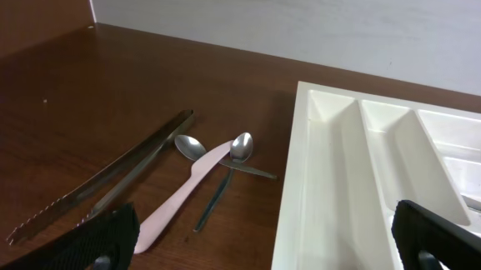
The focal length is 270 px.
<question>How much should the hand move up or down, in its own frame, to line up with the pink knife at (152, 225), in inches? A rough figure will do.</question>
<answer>down: 5</answer>
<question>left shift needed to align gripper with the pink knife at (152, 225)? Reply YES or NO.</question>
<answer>YES</answer>
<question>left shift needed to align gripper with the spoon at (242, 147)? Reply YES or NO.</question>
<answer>YES</answer>
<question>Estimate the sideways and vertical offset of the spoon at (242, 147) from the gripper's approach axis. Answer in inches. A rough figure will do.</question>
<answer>left: 1 / down: 4</answer>
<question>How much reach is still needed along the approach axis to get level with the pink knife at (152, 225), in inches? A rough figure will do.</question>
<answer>4</answer>
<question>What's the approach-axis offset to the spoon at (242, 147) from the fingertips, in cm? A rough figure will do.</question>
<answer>21</answer>
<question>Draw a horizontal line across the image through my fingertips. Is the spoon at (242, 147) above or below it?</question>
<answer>above</answer>
